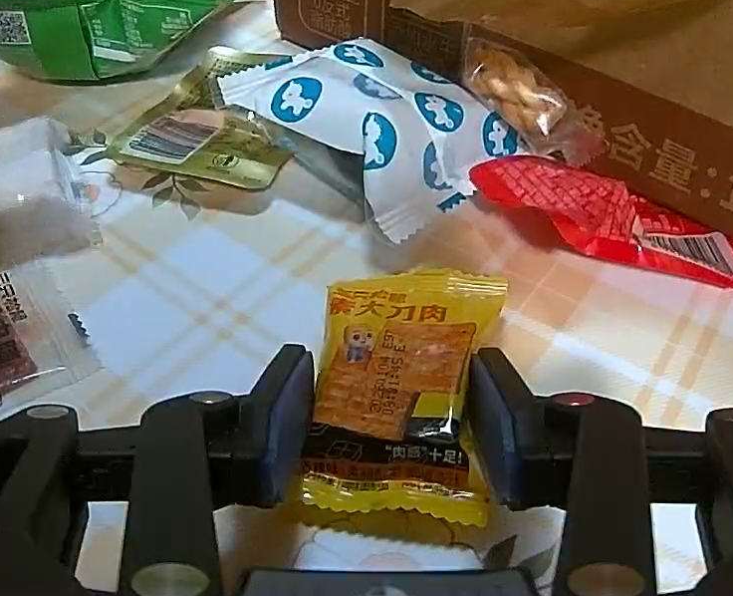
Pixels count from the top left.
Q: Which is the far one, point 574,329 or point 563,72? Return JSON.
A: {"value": "point 563,72"}
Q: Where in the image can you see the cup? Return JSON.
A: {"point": null}
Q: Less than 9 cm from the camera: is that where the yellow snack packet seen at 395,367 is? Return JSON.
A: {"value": false}
